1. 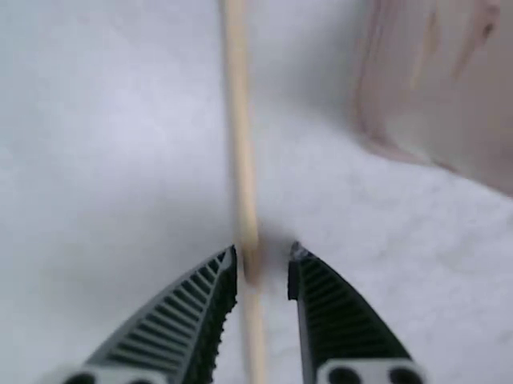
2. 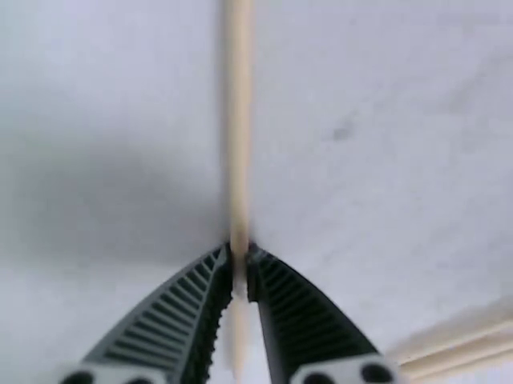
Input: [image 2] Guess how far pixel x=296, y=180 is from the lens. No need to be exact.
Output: Around 0.12 m.
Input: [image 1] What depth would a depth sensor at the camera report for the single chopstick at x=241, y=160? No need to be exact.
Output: Around 0.12 m.
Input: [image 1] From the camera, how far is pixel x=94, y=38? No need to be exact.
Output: Around 0.11 m.
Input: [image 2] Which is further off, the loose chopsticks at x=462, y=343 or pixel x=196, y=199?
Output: The loose chopsticks at x=462, y=343.
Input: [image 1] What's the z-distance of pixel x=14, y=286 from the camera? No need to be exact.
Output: Around 0.13 m.
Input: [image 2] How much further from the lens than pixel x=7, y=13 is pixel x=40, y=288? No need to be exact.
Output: Around 0.05 m.
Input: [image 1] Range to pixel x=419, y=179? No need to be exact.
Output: Around 0.12 m.
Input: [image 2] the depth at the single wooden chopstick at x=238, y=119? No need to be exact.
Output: Around 0.10 m.
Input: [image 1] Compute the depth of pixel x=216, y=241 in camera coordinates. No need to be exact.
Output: Around 0.13 m.
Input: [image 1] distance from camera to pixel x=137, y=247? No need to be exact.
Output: Around 0.13 m.
